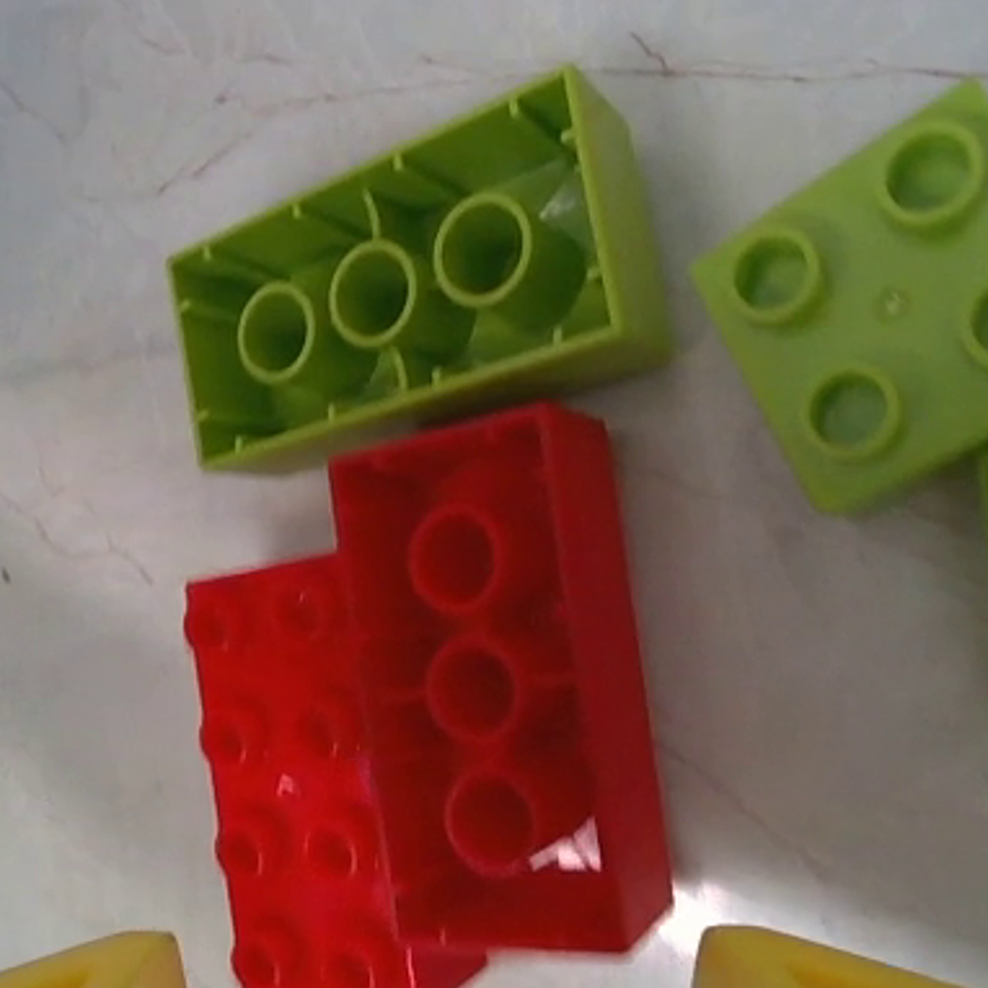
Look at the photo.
Direction to move the gripper sideways, away from the red lego at pixel (x=267, y=632): right.
Moving the red lego at pixel (x=267, y=632) over to the long green brick at pixel (x=469, y=272) requires a horizontal shift in the frame to the right.
The vertical direction in the image that takes the gripper toward the long green brick at pixel (x=469, y=272) is up.
